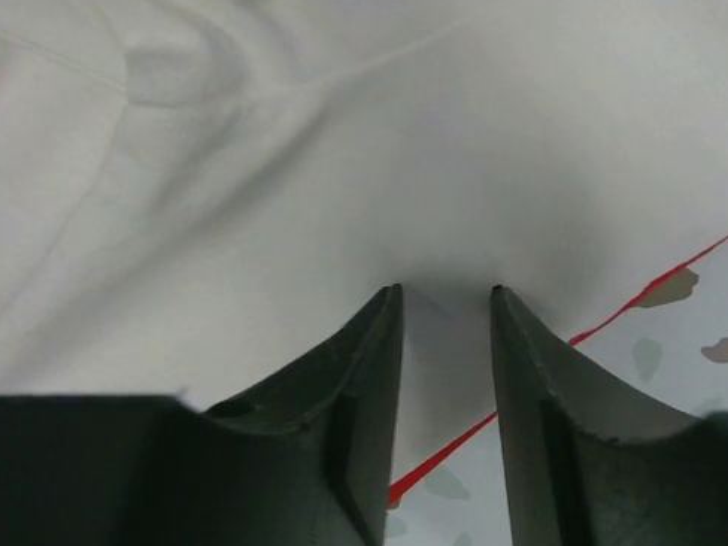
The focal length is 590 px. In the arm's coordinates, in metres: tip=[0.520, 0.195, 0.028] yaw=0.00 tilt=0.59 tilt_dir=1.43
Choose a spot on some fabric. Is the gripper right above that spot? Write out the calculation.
Fabric: at (539, 90)
Where the gripper would land: (442, 287)
Error right in the picture ~ 0.023 m
Error up in the picture ~ 0.052 m
Picture right, in the arm's axes = (cos(yaw), sin(yaw)) = (cos(0.00), sin(0.00)) = (1.000, 0.000)
Picture up, in the arm's axes = (-sin(yaw), cos(yaw)) = (0.000, 1.000)
Move = error right * picture right + error up * picture up = 0.023 * (1.000, 0.000) + 0.052 * (0.000, 1.000) = (0.023, 0.052) m
New position = tip + move = (0.520, 0.195) + (0.023, 0.052) = (0.543, 0.247) m
Length of the move = sqrt(0.023**2 + 0.052**2) = 0.057 m
Lined up (within 0.02 m)? 0.057 >= 0.02, so no
